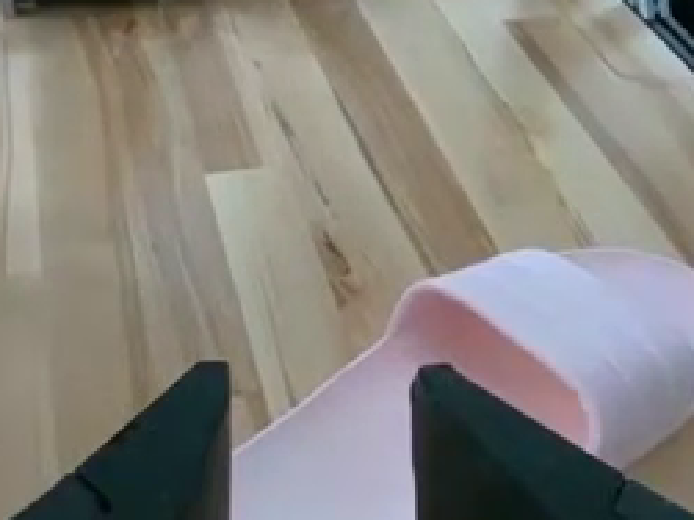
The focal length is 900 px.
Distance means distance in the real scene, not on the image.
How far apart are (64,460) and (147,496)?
30.3 cm

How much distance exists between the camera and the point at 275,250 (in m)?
0.443

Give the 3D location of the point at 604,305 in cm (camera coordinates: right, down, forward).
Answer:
(9.8, 1.8, 35.9)

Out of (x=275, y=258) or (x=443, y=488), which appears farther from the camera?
(x=275, y=258)

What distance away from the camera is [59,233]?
0.438 meters

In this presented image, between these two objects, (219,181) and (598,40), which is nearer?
(219,181)

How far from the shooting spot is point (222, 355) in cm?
39.4

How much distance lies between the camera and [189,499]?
69 millimetres

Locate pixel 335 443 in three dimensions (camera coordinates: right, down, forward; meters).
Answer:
(-0.005, 0.068, 0.332)

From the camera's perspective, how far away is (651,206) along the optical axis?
1.612ft

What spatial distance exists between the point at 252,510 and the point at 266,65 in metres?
0.324

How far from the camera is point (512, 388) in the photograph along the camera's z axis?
0.367m

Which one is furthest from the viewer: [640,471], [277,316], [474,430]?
[277,316]

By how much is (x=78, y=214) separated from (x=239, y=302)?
0.102m

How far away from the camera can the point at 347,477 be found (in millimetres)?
323

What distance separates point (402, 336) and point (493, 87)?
24.1 cm

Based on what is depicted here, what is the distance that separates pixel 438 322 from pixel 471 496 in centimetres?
28.2

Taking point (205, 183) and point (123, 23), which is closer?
point (205, 183)

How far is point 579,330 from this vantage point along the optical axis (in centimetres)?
34.0

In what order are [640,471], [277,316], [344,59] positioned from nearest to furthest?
[640,471], [277,316], [344,59]

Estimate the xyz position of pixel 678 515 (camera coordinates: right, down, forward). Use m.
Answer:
(0.025, 0.020, 0.072)

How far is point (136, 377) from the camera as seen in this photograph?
1.250ft

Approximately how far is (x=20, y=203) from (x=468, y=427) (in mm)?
409
